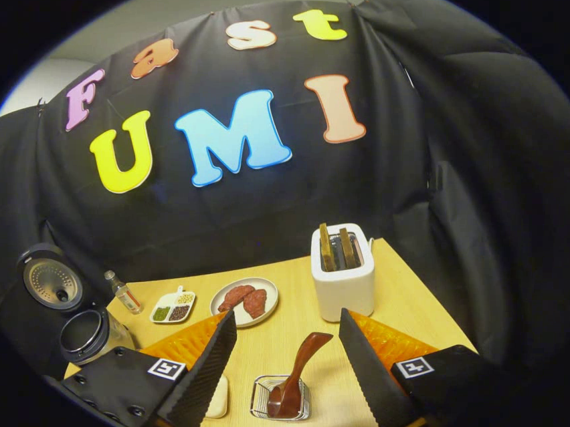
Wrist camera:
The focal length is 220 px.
**Question:** Point to a wooden table, then give the depth in mm. If something is missing from the image, reply "skip".
**Answer:** 393,299, 410 mm

**Question:** Find the white toaster and give the pixel. If something is missing from the image, reply "skip".
**Answer:** 342,273

**Question:** Is the dark wooden spoon farther from the camera than the surface at 239,300? True or false? If something is missing from the image, reply "skip".
**Answer:** false

**Question:** Find the distance between the divided seasoning dish and the camera. Report lengths in mm. If something is missing from the image, reply "skip".
**Answer:** 542

**Question:** Estimate how far from the lens the surface at 153,305 is. Report lengths in mm.
**Answer:** 590

